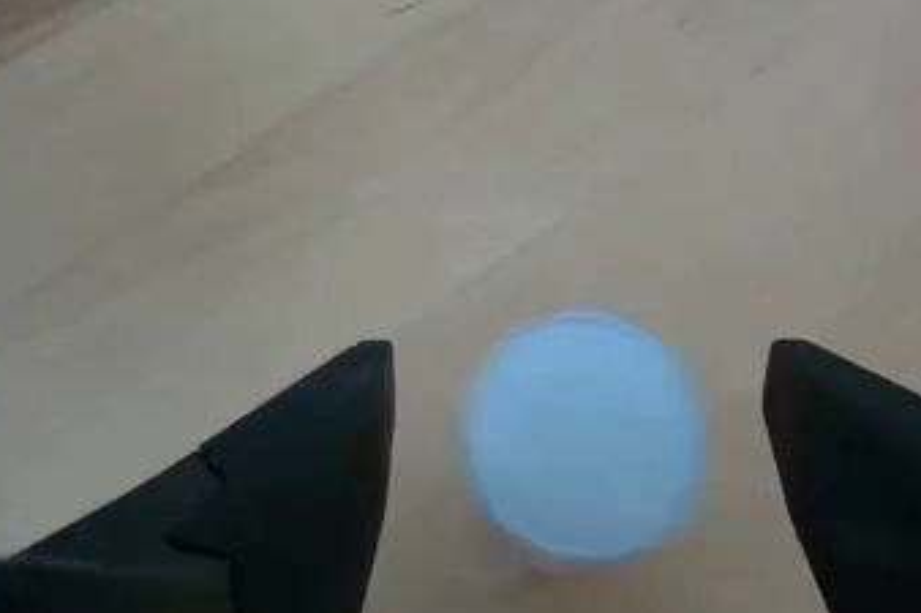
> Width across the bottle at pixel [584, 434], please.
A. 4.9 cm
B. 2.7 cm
B. 2.7 cm
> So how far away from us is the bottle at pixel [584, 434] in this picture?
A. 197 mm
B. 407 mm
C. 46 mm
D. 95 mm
D. 95 mm
